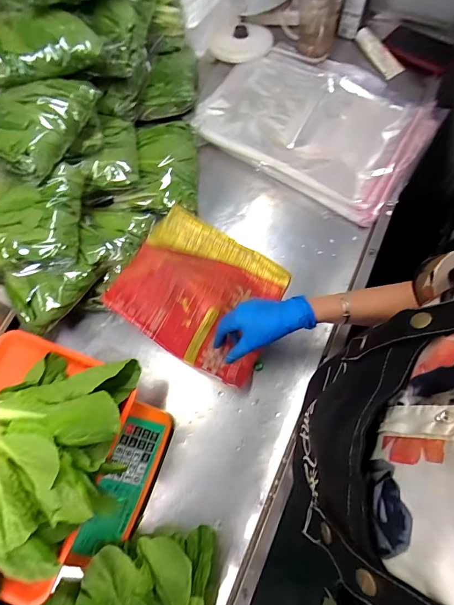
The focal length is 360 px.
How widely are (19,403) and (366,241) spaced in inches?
24.60

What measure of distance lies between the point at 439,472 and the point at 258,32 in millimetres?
1038

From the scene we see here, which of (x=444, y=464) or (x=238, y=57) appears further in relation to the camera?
(x=238, y=57)

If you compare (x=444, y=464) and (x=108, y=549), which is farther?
(x=108, y=549)

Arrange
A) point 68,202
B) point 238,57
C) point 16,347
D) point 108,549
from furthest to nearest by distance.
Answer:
point 238,57 > point 68,202 > point 16,347 > point 108,549

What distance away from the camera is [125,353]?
0.664 m

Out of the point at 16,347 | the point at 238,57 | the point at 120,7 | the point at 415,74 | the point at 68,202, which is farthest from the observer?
the point at 238,57

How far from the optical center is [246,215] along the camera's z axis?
74.6 centimetres

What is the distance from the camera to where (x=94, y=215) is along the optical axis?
68.7 cm

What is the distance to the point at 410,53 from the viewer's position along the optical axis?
844 millimetres

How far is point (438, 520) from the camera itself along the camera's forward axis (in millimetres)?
212

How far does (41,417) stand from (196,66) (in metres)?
0.849

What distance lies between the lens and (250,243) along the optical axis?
2.368ft

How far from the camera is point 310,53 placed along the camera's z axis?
2.838 feet

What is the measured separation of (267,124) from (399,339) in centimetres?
65.0

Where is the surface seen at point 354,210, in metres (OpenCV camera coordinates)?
(0.246, -0.178, 0.706)

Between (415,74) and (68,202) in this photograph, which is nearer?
(68,202)

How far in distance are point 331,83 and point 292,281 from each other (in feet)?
1.502

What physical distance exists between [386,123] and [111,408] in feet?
2.527

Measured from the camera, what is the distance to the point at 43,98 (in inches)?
22.77

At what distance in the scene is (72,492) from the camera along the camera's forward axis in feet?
1.301

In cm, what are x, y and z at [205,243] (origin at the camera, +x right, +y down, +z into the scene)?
(-4.3, -11.5, 70.3)

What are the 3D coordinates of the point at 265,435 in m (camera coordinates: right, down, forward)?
(0.063, 0.221, 0.598)
